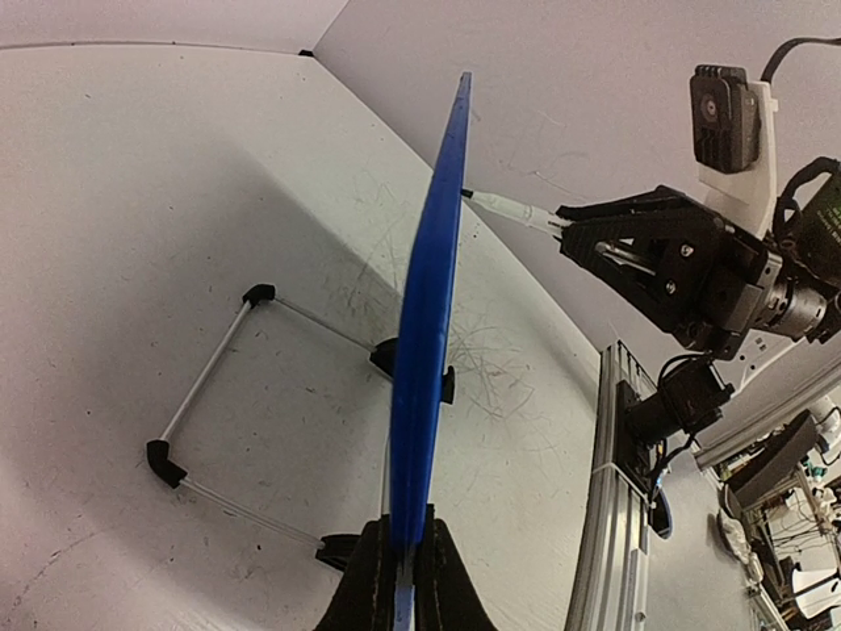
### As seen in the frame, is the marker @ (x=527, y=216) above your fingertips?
Yes.

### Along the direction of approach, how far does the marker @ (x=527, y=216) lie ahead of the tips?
That'd be 14.4 centimetres.

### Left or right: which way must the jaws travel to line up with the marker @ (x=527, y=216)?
The answer is right.

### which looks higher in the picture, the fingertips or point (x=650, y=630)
The fingertips are higher in the picture.

